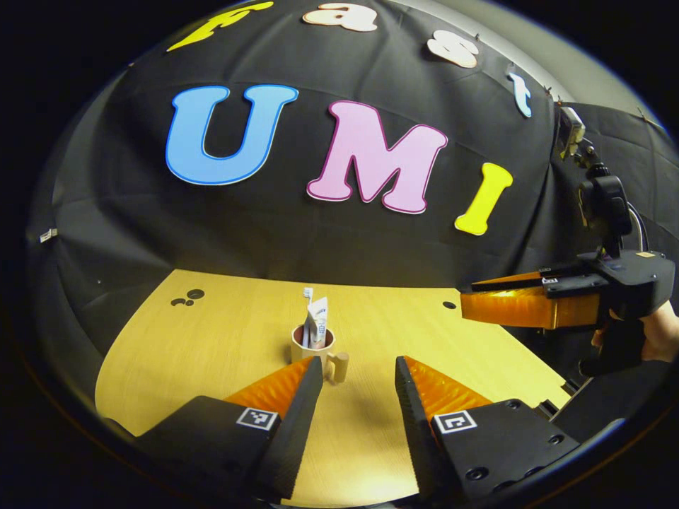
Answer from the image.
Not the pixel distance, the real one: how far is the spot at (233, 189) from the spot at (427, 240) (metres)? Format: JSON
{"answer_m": 0.61}
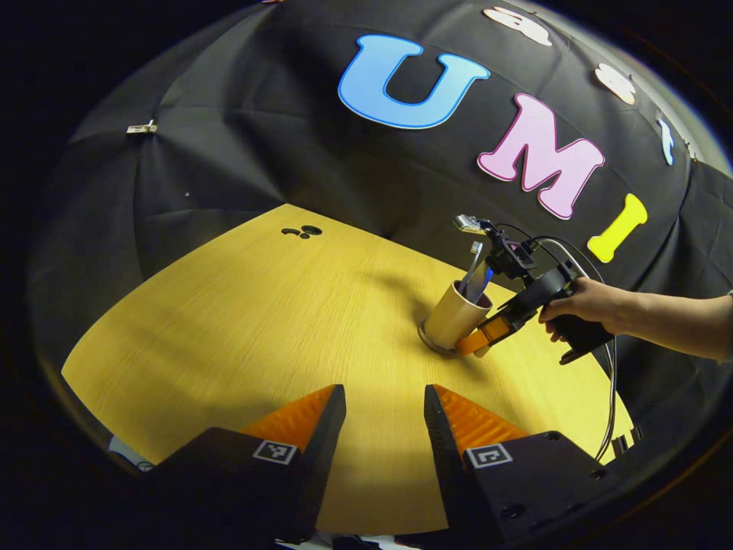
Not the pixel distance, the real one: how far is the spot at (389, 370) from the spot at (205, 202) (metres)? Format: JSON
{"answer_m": 0.67}
